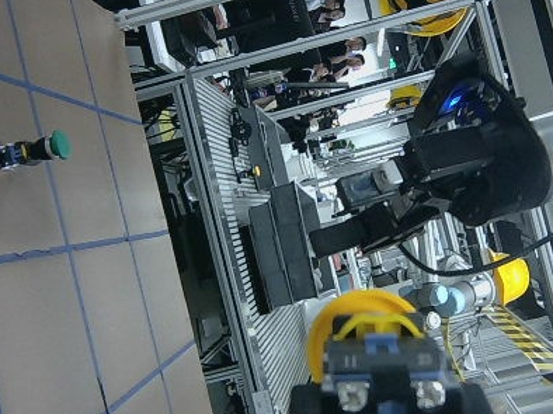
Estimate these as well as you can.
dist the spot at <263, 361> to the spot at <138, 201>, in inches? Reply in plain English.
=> The segment joining the spot at <263, 361> and the spot at <138, 201> has a length of 33.1 in.
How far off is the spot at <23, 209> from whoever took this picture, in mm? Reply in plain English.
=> Along the camera's viewing axis, the spot at <23, 209> is 872 mm out.
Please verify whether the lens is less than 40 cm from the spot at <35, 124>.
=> Nope
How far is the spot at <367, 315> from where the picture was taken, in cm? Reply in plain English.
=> The range from the camera to the spot at <367, 315> is 17.5 cm.
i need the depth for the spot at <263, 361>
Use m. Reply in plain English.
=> In camera coordinates, the spot at <263, 361> has a depth of 1.953 m.
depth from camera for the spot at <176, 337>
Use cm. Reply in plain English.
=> Measured from the camera, the spot at <176, 337> is 130.8 cm away.
